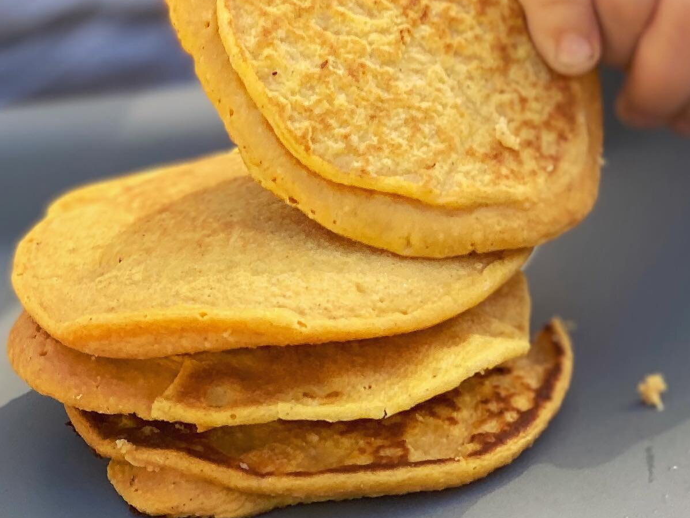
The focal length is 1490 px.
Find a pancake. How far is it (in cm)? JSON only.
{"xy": [282, 373], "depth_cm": 20.7}
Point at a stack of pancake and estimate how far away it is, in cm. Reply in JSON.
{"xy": [323, 218], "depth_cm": 21.0}
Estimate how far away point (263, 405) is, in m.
0.201
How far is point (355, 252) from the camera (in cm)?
21.2
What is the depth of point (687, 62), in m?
0.247
